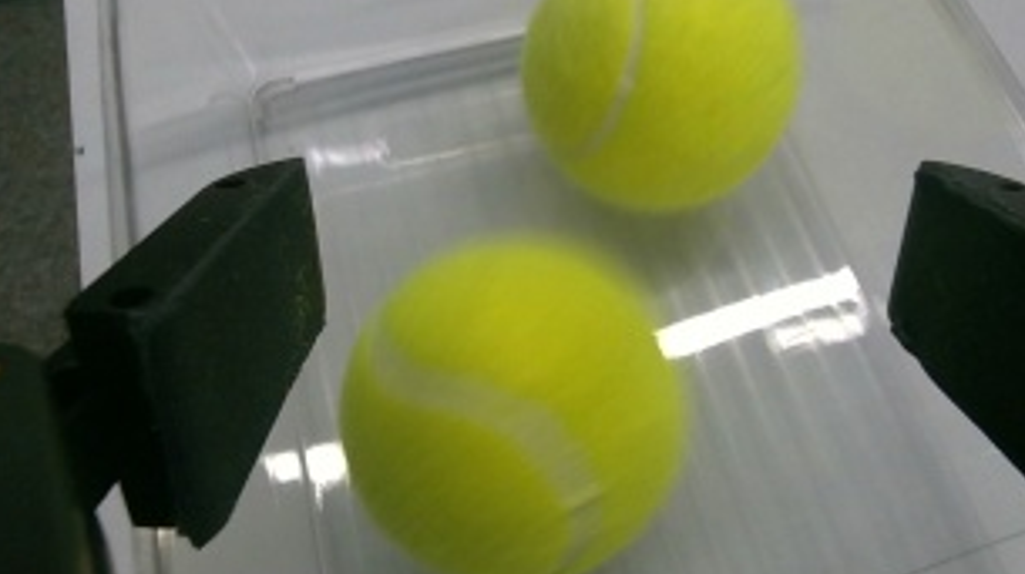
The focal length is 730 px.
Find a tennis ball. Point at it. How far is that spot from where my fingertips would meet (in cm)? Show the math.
Where the fingertips would meet: pixel (593, 234), depth ≈ 10.8 cm
Tennis ball: pixel (663, 55), depth ≈ 15.5 cm
Ahead = object depth - fingertip depth = 15.5 - 10.8 = 4.7 cm
Right of the fingertips ≈ 1.7 cm
Down from the fingertips ≈ -4.0 cm
Distance = √(ahead² + right² + down²) = √(4.7² + 1.7² + (-4.0)²) = 6.4 cm
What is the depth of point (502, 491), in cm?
13.3
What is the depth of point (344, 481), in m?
0.176
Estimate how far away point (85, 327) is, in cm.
6.7
